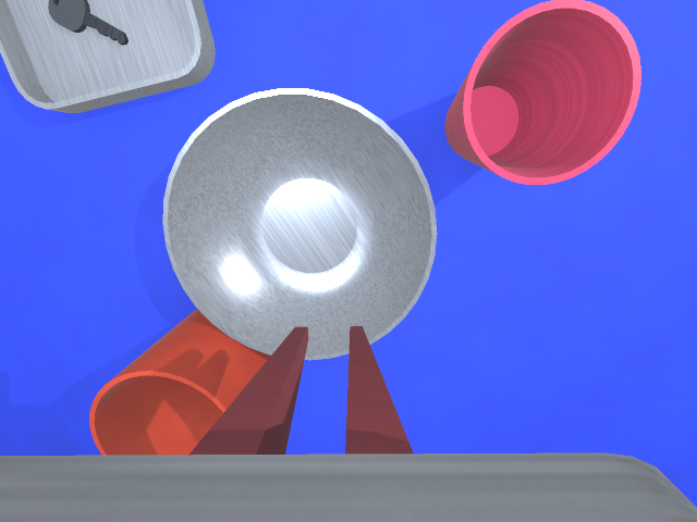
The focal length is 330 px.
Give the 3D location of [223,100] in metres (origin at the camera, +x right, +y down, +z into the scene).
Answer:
(-0.084, -0.109, 0.222)

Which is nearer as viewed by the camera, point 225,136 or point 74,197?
point 225,136

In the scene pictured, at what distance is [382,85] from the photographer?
0.699 ft

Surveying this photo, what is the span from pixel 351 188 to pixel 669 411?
0.314 m

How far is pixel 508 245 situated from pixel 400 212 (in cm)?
8.7

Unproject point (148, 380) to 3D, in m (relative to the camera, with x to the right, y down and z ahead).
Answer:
(-0.146, 0.087, 0.240)

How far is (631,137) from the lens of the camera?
21.2 centimetres

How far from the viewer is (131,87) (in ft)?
0.677

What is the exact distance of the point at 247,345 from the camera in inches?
8.80

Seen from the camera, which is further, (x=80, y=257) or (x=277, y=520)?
(x=80, y=257)

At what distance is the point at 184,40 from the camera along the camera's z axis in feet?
0.692

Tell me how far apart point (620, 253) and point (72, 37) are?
1.313 ft

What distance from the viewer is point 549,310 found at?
249mm

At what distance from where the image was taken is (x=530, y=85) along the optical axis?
7.30 inches

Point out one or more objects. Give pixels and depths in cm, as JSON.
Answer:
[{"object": "cup", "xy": [547, 94], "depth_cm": 17.9}, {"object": "key", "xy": [82, 19], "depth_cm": 20.8}, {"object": "mug", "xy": [170, 402], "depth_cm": 25.4}, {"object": "bowl", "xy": [300, 221], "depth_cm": 23.8}]

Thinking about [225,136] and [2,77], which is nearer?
[225,136]

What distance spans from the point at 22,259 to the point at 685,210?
497mm

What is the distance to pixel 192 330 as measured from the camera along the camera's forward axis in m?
0.223
